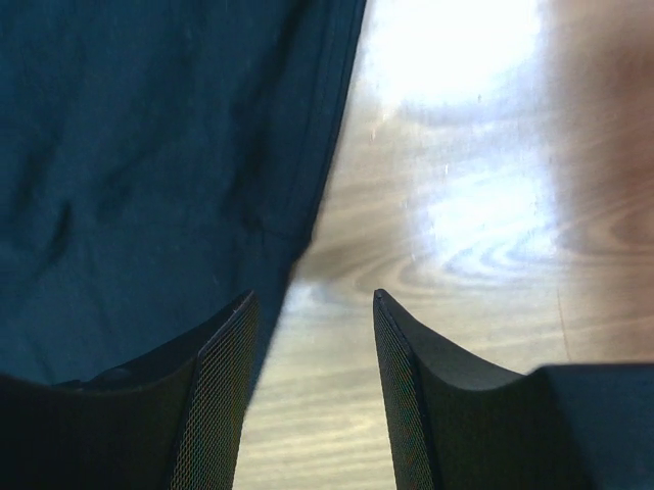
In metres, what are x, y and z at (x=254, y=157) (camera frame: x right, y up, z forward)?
(-0.031, 0.037, 0.167)

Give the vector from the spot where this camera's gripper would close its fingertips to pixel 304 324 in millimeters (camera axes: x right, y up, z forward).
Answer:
(-6, -17, 41)

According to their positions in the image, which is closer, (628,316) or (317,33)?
(317,33)

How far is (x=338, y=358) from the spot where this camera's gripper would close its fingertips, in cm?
5.8

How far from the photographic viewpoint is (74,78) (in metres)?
0.16

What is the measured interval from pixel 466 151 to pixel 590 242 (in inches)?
2.59

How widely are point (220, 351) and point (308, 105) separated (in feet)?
0.34

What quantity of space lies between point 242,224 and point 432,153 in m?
0.09

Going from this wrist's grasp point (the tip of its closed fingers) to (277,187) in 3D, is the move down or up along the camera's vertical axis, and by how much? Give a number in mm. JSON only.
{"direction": "up", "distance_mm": 45}

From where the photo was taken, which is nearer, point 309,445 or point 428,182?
point 428,182

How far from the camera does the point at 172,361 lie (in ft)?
0.28

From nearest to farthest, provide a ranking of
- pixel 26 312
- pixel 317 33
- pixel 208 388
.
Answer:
pixel 208 388 → pixel 317 33 → pixel 26 312

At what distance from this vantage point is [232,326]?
0.370ft

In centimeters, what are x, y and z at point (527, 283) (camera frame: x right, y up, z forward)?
(8.7, -1.6, 17.4)

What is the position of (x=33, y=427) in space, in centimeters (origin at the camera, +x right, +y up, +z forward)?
(-3.3, -2.0, 4.4)

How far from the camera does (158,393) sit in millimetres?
66

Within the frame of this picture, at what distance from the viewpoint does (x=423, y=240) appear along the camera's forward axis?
0.17 metres

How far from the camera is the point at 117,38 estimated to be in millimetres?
156

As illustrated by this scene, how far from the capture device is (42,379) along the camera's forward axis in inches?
8.30

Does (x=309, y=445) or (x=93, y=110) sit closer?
(x=93, y=110)

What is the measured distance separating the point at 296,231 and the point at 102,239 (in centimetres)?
9.0

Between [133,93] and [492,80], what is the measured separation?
0.466 ft

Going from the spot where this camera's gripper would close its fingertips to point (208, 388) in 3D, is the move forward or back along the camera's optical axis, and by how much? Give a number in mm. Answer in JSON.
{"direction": "back", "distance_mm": 57}

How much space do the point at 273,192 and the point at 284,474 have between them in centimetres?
15.7

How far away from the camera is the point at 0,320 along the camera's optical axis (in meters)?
0.20

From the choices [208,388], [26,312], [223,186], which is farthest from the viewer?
[26,312]

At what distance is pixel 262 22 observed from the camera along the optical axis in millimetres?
149
